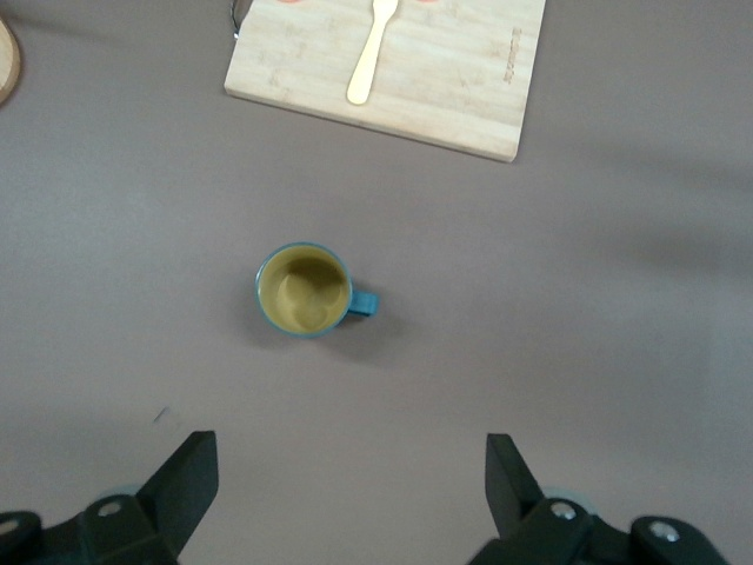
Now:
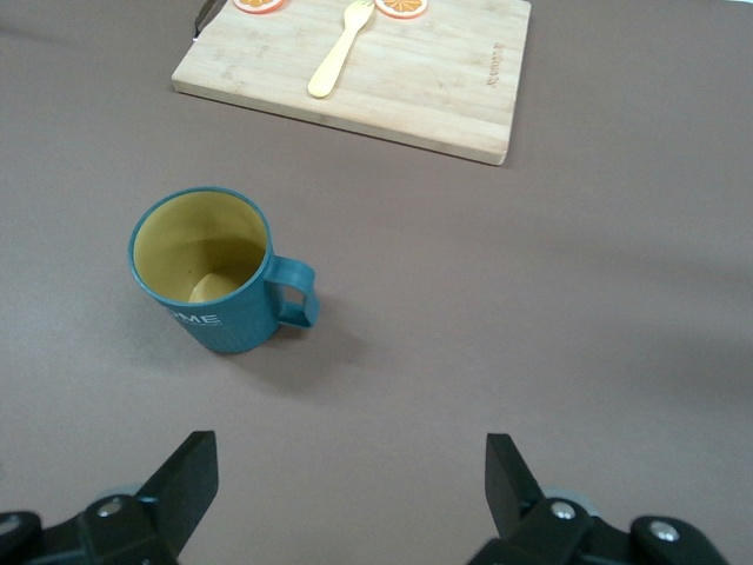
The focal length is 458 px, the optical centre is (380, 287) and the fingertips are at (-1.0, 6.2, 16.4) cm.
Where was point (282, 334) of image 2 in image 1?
[349, 319]
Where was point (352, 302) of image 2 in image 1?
[399, 292]
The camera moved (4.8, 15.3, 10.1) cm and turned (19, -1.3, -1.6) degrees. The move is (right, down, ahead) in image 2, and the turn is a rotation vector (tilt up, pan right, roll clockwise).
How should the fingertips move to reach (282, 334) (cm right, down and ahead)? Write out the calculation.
In image 1: (349, 319)
Lens distortion: small
Without the rotation = (349, 319) rotated by (-19, 1.3, 1.6) degrees = (354, 480)
Shift in y = 480 - 334 = 146 px
Pixels from centre = 480 - 287 = 193 px
Depth = (focal length · move down - pixels from centre · move ahead) / shift = (458 · 15.3 - 193 · 10.1) / 146 = (7007.4 - 1949.3) / 146 = 5058.1 / 146 = 34.6 cm
Right of the camera = (x - centre x) · depth / focal length = (282 - 380) · 34.6 / 458 = -7.4 cm
Down from the camera = (y - centre y) · depth / focal length = (334 - 287) · 34.6 / 458 = 3.6 cm
Offset = (right, down, depth) - fingertips = (-7.4, 3.6, 34.6) - (-1.0, 6.2, 16.4) = (-6.4, -2.6, 18.2) cm
Would closing now pinch that exact spot? no
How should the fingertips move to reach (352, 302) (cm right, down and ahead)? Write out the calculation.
In image 1: (399, 292)
Lens distortion: small
Without the rotation = (399, 292) rotated by (-19, 1.3, 1.6) degrees = (409, 451)
Shift in y = 451 - 302 = 149 px
Pixels from centre = 451 - 287 = 164 px
Depth = (focal length · move down - pixels from centre · move ahead) / shift = (458 · 15.3 - 164 · 10.1) / 149 = (7007.4 - 1656.4) / 149 = 5351 / 149 = 35.9 cm
Right of the camera = (x - centre x) · depth / focal length = (352 - 380) · 35.9 / 458 = -2.2 cm
Down from the camera = (y - centre y) · depth / focal length = (302 - 287) · 35.9 / 458 = 1.2 cm
Offset = (right, down, depth) - fingertips = (-2.2, 1.2, 35.9) - (-1.0, 6.2, 16.4) = (-1.2, -5.0, 19.5) cm
Would closing now pinch that exact spot? no
